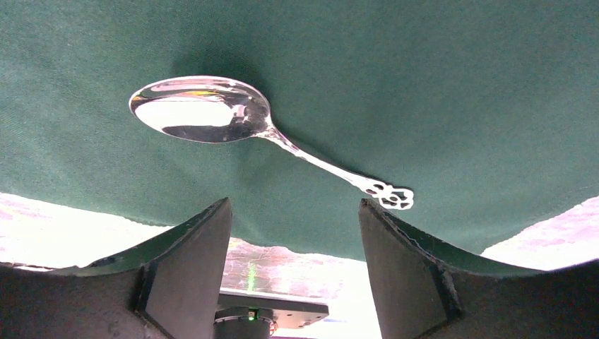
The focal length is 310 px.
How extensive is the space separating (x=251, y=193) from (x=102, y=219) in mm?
97

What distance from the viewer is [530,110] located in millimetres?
142

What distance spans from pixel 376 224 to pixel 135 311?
8.4cm

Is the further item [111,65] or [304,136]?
[304,136]

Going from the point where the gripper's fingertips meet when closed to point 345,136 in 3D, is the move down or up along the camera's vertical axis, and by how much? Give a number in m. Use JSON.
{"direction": "up", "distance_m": 0.033}

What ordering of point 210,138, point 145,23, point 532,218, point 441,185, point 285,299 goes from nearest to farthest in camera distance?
point 145,23 < point 210,138 < point 441,185 < point 532,218 < point 285,299

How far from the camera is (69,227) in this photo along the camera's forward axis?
7.43 inches

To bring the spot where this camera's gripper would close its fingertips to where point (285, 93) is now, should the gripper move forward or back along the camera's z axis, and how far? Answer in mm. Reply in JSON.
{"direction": "back", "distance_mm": 27}

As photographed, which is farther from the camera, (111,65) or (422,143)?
(422,143)

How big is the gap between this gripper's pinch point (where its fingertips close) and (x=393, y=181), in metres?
0.063

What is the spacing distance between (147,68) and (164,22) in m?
0.019

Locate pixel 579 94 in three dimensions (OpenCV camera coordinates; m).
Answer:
(0.128, -0.034, 0.138)

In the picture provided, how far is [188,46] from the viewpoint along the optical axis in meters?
0.104

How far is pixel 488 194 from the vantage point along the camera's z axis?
0.197 metres

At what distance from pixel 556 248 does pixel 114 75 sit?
373 mm

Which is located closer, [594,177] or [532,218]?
[594,177]

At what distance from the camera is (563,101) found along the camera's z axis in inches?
5.51

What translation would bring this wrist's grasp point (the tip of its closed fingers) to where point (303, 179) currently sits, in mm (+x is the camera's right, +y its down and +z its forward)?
(4, -12, 17)

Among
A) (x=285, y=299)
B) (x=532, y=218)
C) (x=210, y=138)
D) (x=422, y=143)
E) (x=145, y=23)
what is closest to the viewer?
(x=145, y=23)

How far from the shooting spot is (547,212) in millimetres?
220

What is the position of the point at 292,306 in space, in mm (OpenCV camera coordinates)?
(-6, 151, 338)

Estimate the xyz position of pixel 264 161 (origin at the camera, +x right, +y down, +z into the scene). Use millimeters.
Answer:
(-17, -5, 152)

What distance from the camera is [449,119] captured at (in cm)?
14.2

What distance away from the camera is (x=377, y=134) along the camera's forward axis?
0.477 feet

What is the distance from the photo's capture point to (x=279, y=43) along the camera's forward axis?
0.106 m

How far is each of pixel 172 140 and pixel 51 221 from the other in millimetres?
113
